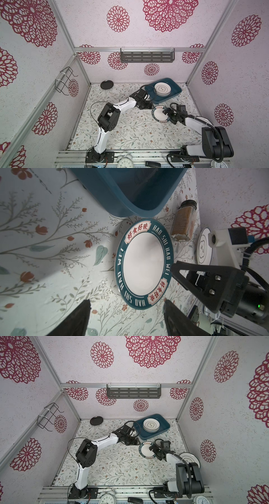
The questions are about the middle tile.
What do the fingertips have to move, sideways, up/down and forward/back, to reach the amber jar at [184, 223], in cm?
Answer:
Right by 15.8 cm, up by 3.8 cm, forward by 19.1 cm
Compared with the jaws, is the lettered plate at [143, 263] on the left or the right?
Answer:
Right
